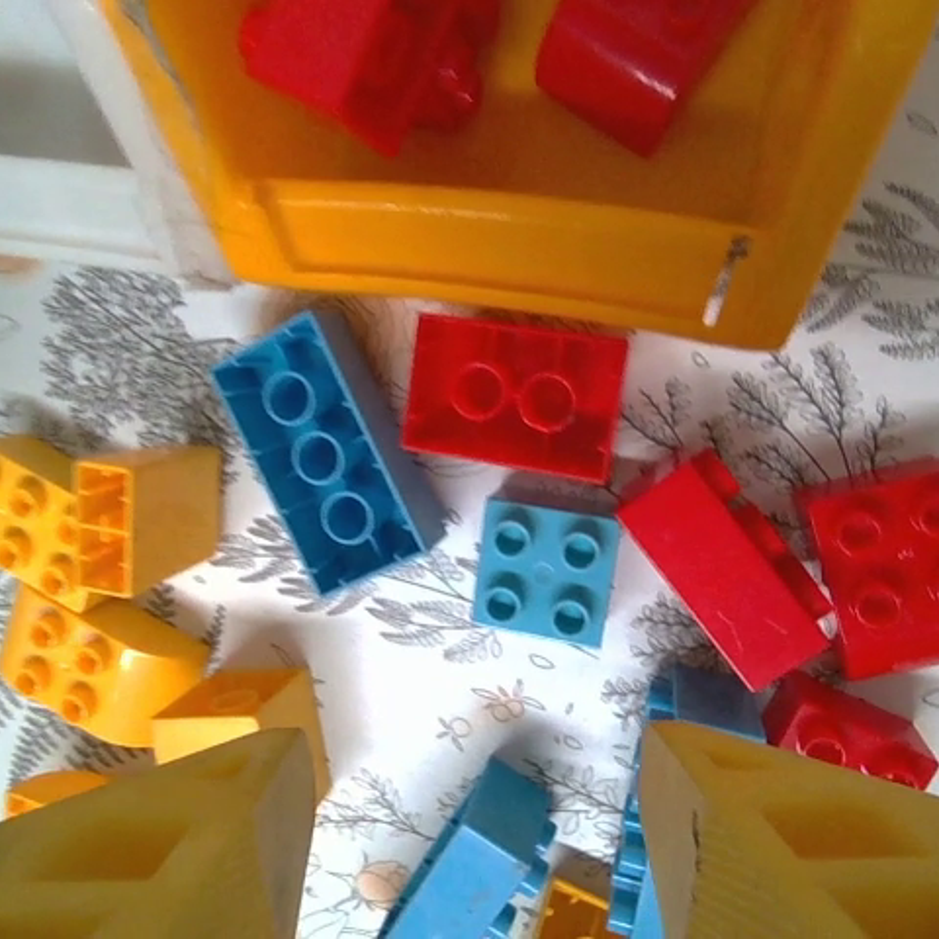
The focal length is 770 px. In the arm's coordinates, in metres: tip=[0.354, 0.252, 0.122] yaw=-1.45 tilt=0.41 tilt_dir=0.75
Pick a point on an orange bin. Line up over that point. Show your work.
Orange bin: at (501, 243)
Where the gripper would land: (565, 581)
Offset right in the picture ~ -0.008 m
Offset up in the picture ~ 0.073 m
Picture right, in the arm's axes = (cos(yaw), sin(yaw)) = (cos(-1.45), sin(-1.45)) = (0.121, -0.993)
Picture up, in the arm's axes = (-sin(yaw), cos(yaw)) = (0.993, 0.121)
Move = offset right * picture right + offset up * picture up = -0.008 * (0.121, -0.993) + 0.073 * (0.993, 0.121) = (0.072, 0.017) m
Goal = tip + move = (0.354, 0.252) + (0.072, 0.017) = (0.426, 0.269) m
Length of the move = sqrt(0.072**2 + 0.017**2) = 0.074 m
Lined up to begin with (within 0.02 m)? 0.074 >= 0.02, so no
